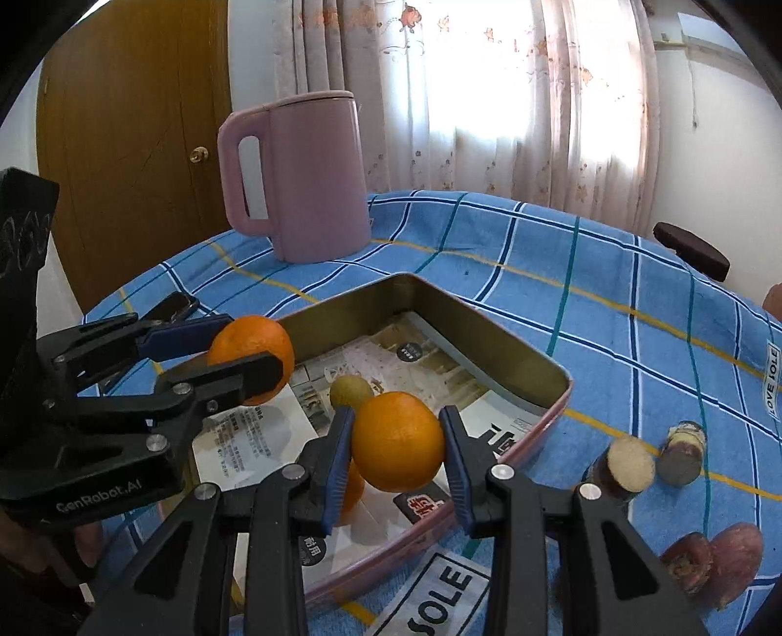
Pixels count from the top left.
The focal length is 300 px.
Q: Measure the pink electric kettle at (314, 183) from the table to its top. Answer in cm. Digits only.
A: 19.4
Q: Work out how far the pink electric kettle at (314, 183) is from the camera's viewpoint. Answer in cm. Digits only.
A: 30.8
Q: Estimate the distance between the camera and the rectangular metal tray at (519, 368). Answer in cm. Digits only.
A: 16.1
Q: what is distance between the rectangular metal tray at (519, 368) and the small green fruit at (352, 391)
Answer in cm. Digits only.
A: 9.6
